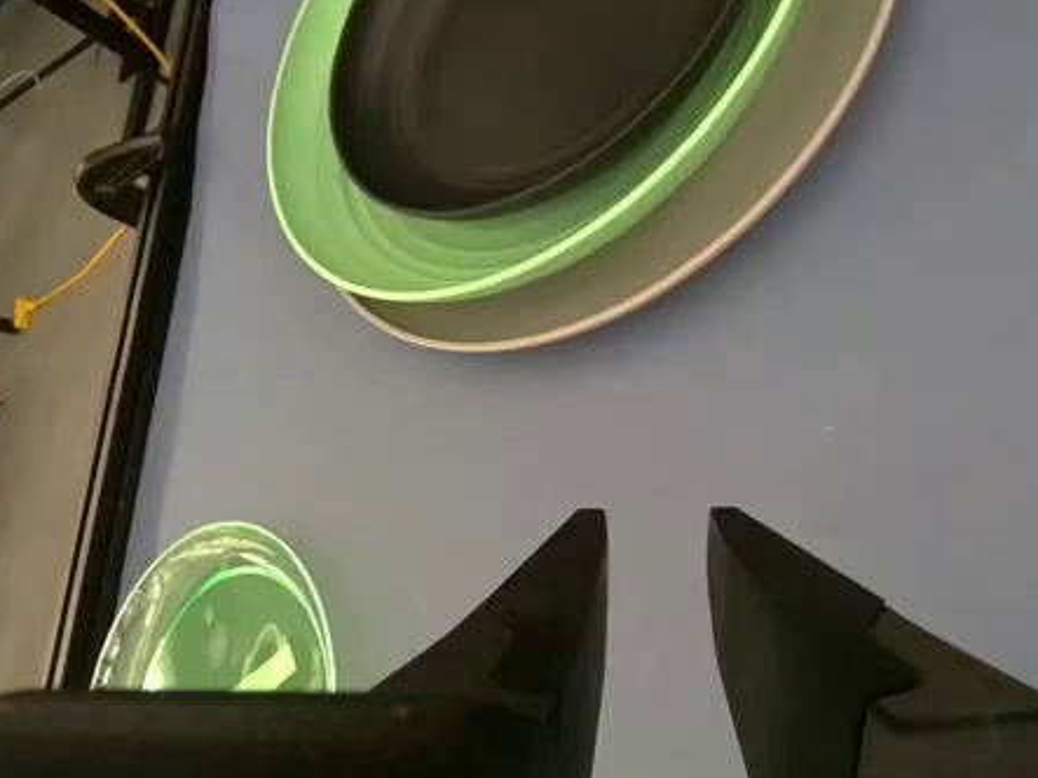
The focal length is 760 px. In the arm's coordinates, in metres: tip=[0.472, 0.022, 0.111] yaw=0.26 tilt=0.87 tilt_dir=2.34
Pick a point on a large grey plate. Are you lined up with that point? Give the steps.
Large grey plate: pixel (537, 315)
Where the gripper would land, going straight down: (843, 621)
Gap right in the picture ≈ -0.086 m
Gap up in the picture ≈ 0.107 m
Picture right, in the arm's axes = (cos(yaw), sin(yaw)) = (cos(0.26), sin(0.26)) = (0.966, 0.257)
Picture up, in the arm's axes = (-sin(yaw), cos(yaw)) = (-0.257, 0.966)
Move = gap right · picture right + gap up · picture up = -0.086 · (0.966, 0.257) + 0.107 · (-0.257, 0.966) = (-0.111, 0.081) m
Target = tip + move = (0.472, 0.022) + (-0.111, 0.081) = (0.361, 0.103) m
Length of the move = √((-0.111)² + 0.081²) = 0.137 m
Lined up (within 0.02 m)? 0.137 ≥ 0.02, so no
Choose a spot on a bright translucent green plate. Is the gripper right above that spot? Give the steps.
Bright translucent green plate: pixel (392, 256)
Where the gripper would land, going straight down: (843, 621)
Gap right in the picture ≈ -0.148 m
Gap up in the picture ≈ 0.145 m
Picture right, in the arm's axes = (cos(yaw), sin(yaw)) = (cos(0.26), sin(0.26)) = (0.966, 0.257)
Picture up, in the arm's axes = (-sin(yaw), cos(yaw)) = (-0.257, 0.966)
Move = gap right · picture right + gap up · picture up = -0.148 · (0.966, 0.257) + 0.145 · (-0.257, 0.966) = (-0.180, 0.102) m
Target = tip + move = (0.472, 0.022) + (-0.180, 0.102) = (0.292, 0.124) m
Length of the move = √((-0.180)² + 0.102²) = 0.207 m
Lined up (within 0.02 m)? 0.207 ≥ 0.02, so no
